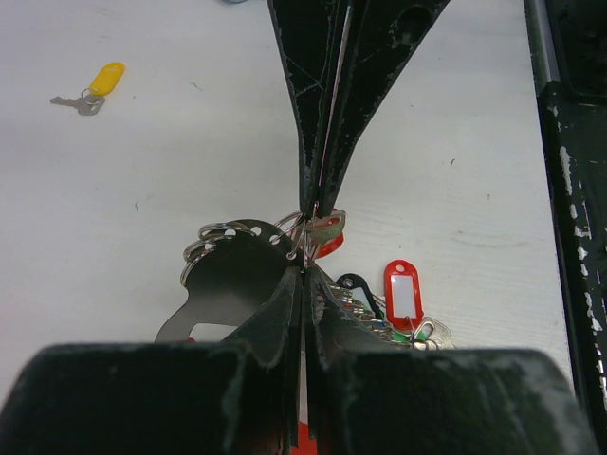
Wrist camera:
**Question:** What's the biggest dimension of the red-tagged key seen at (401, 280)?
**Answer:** about 0.048 meters

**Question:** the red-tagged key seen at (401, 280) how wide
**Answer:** about 0.022 meters

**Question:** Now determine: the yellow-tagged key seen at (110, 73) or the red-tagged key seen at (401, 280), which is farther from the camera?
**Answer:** the yellow-tagged key

